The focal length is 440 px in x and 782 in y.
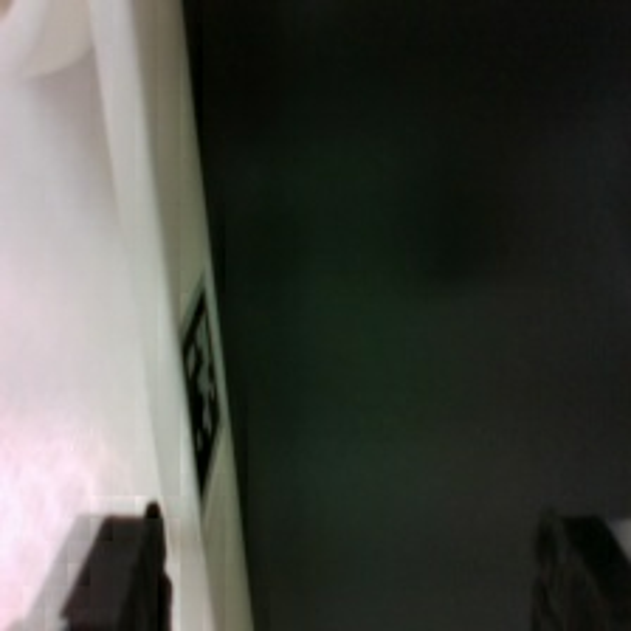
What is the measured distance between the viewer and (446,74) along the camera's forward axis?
101mm

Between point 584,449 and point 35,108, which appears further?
point 584,449

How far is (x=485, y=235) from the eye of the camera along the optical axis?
0.109m

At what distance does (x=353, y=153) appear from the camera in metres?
0.104

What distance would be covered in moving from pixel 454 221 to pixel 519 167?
0.016 m

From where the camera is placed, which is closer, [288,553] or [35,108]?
[35,108]

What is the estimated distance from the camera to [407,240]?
4.28 inches

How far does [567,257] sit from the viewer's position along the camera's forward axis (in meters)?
0.111

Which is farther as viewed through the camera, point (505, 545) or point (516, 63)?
point (505, 545)

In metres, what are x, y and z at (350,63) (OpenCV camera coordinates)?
(0.007, -0.031, 0.100)

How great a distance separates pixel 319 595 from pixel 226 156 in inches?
2.95

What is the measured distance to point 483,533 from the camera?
0.128 meters

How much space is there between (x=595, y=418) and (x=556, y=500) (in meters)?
0.017

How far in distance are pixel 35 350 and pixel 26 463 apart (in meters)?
0.019

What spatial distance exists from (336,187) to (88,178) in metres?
0.056

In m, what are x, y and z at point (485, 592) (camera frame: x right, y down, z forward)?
(0.049, 0.047, 0.132)

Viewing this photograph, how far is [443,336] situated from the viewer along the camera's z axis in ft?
0.375

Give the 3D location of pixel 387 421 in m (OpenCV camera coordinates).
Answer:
(0.018, 0.017, 0.119)

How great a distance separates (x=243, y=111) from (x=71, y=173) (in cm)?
3.8

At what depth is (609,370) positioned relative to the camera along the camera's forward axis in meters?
0.118

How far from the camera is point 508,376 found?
117mm
